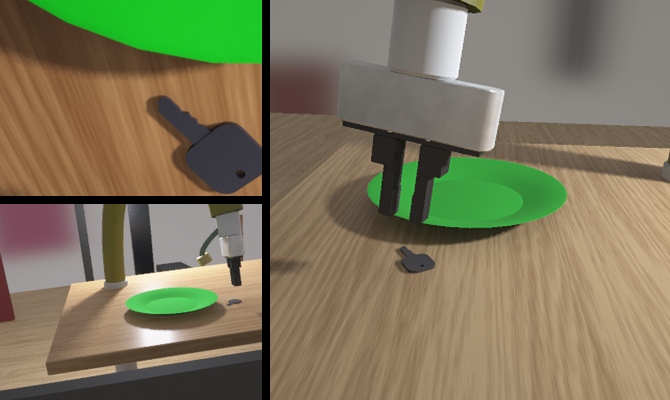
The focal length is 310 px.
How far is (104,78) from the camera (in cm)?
12.2

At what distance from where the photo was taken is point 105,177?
14.0 centimetres

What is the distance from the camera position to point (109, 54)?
0.117 meters

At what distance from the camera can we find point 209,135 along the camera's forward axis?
0.377 feet

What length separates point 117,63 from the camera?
0.118 m

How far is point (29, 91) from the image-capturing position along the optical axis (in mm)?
133

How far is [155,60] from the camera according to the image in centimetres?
11.3

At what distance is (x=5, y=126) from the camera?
144mm

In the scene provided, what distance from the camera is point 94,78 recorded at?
0.123 m
